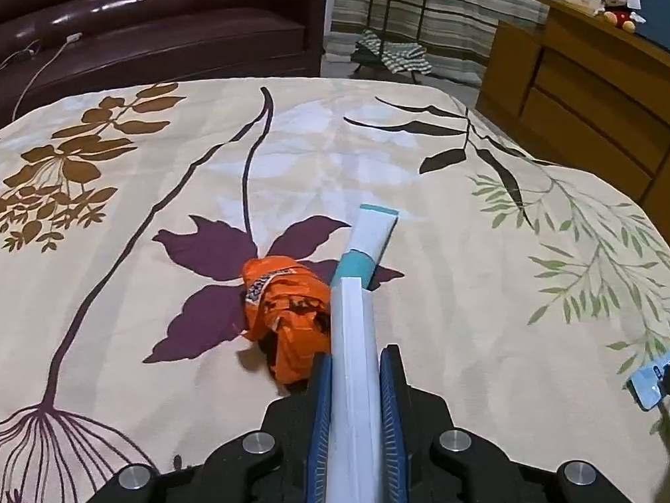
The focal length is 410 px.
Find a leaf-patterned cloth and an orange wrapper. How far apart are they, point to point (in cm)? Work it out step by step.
Leaf-patterned cloth: pixel (30, 315), depth ≈ 15.9 cm
Orange wrapper: pixel (288, 303), depth ≈ 14.6 cm
Gap across the image ≈ 14.4 cm
Depth gap = 15.9 - 14.6 = 1.3 cm
Straight-line distance = sqrt(gap across the image^2 + depth gap^2) = sqrt(14.4^2 + 1.3^2) = 14.5 cm
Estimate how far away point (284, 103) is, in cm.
37.9
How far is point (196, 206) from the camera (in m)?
0.23
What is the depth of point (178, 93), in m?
0.39
